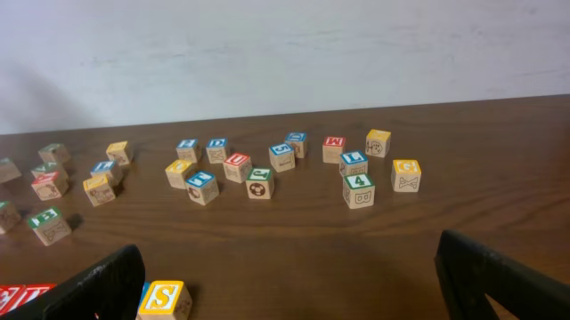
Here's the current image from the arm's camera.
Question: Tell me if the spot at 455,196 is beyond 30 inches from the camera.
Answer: No.

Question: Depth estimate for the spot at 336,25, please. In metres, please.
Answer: 0.536 metres.

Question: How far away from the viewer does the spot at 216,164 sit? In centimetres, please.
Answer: 47.2 centimetres.

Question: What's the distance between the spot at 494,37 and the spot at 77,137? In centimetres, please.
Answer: 86.9 centimetres.

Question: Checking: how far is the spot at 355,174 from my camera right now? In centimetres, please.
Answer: 38.2 centimetres.

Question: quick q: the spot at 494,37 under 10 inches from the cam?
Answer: No.

